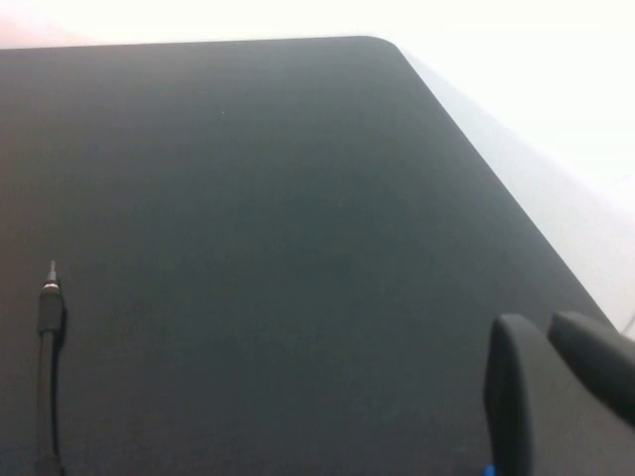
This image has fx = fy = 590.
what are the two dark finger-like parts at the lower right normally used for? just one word gripping
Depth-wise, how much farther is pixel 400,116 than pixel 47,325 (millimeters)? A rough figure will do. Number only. 199
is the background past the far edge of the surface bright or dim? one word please bright
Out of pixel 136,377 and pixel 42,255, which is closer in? pixel 136,377
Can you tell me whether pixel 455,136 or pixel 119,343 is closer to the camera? pixel 119,343
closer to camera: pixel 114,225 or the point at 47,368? point at 47,368
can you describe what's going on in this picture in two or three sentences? a mostly empty dark surface with a rounded far corner fills the view, with a bright, pale background beyond it. a slim black item with a shiny metal tip, like a cable with a plug, lies near the left side. two dark gripper fingers poke in at the lower right, with a bit of blue next to them.
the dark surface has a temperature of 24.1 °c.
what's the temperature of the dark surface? the dark surface is at 24.1 °c.
